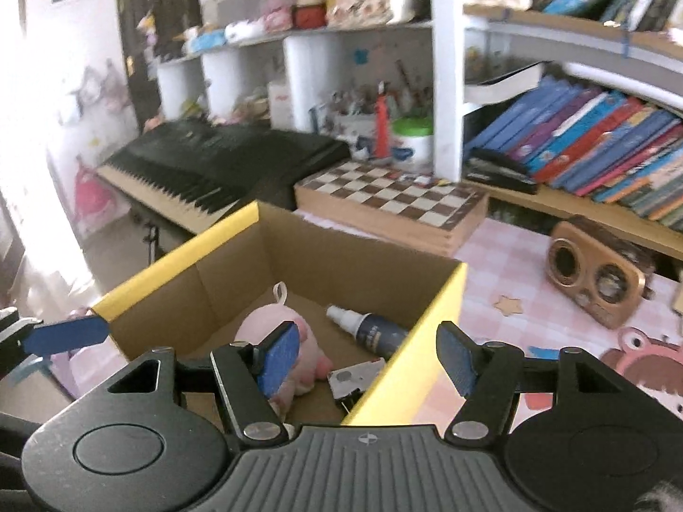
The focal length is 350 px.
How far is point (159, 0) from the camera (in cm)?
127.6
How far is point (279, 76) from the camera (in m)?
1.07
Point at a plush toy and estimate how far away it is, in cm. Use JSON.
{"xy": [314, 366], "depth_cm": 29.1}
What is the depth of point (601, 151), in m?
0.46
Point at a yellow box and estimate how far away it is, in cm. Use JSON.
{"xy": [190, 302], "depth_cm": 32.6}
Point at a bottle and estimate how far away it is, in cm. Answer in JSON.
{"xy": [377, 334], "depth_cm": 32.0}
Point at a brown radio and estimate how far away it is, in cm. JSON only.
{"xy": [603, 272], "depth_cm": 32.0}
